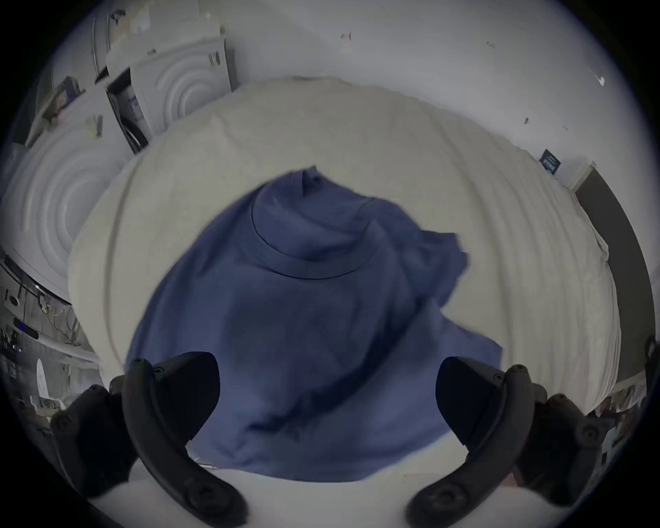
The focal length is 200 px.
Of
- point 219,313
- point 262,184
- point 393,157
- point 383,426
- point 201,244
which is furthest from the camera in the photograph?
point 393,157

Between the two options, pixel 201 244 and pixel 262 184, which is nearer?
pixel 201 244

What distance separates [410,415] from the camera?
0.406 ft

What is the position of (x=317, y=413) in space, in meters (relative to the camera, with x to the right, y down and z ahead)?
(-0.010, 0.118, 0.125)

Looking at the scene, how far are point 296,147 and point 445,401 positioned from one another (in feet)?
1.120

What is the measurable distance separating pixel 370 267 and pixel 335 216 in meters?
0.067

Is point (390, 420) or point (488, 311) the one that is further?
point (488, 311)

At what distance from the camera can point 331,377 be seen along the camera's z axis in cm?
14.1

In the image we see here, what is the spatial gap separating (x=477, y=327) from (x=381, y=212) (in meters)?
0.165

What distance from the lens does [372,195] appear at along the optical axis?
0.229 metres

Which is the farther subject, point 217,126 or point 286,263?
point 217,126

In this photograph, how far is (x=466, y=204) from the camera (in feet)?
0.773

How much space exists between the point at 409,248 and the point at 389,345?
0.101m

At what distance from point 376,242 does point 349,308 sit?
71mm

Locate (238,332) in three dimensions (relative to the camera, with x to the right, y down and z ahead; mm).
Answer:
(-81, 60, 154)

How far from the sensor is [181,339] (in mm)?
144

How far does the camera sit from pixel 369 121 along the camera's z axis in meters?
0.340

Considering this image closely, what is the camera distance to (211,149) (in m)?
0.282

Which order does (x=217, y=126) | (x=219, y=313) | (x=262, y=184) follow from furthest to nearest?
(x=217, y=126) > (x=262, y=184) > (x=219, y=313)

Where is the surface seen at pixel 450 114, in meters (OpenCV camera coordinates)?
(0.450, -0.565, 0.492)

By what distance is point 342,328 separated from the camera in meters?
0.159

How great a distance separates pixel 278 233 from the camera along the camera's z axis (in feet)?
0.625

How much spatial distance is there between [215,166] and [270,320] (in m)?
0.266
